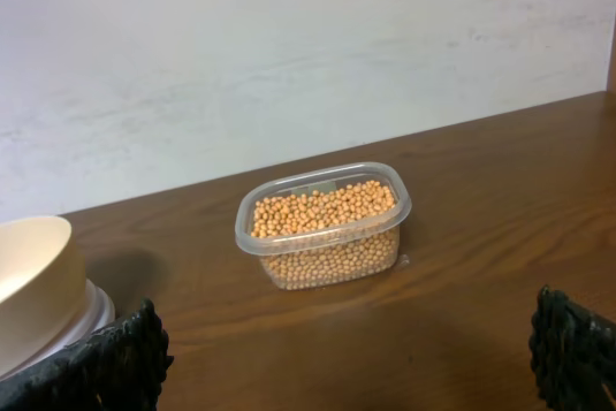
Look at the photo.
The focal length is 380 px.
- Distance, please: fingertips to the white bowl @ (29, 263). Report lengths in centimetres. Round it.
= 40
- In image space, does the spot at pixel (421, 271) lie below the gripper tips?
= no
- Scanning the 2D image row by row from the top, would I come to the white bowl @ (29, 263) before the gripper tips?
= yes
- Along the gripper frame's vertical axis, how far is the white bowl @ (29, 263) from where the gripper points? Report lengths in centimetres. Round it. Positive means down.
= 13
